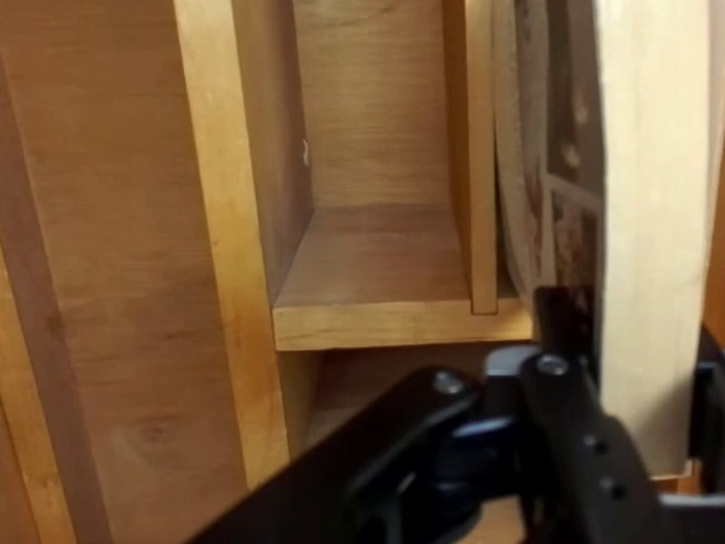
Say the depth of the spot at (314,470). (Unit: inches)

4.0

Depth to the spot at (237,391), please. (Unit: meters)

0.277

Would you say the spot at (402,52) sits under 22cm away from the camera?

No.

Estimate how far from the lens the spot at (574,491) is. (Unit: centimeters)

8.6

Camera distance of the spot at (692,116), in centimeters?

11.2

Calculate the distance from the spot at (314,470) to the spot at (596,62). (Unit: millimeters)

77

